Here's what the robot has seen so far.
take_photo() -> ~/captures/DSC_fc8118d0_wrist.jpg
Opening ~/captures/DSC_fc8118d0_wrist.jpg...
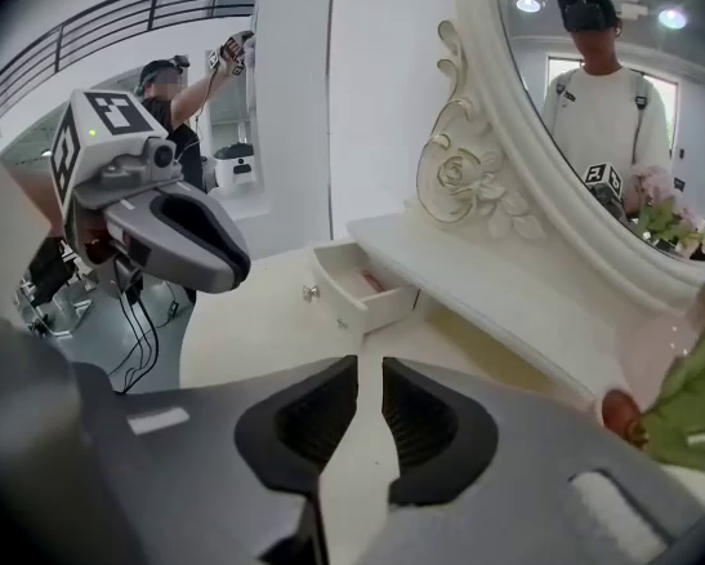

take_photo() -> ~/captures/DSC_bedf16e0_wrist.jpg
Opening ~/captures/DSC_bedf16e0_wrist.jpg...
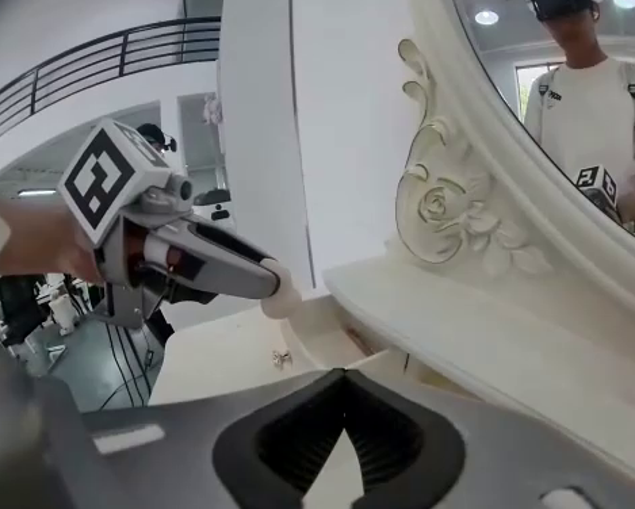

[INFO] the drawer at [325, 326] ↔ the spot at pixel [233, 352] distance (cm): 15
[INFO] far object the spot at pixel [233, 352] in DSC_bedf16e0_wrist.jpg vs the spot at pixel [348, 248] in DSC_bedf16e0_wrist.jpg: spot at pixel [348, 248] in DSC_bedf16e0_wrist.jpg
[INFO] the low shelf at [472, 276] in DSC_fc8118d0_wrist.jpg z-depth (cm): 19
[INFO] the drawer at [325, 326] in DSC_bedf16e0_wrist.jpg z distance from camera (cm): 30
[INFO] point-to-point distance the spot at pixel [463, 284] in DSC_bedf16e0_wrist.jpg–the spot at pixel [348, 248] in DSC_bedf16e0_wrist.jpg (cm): 34
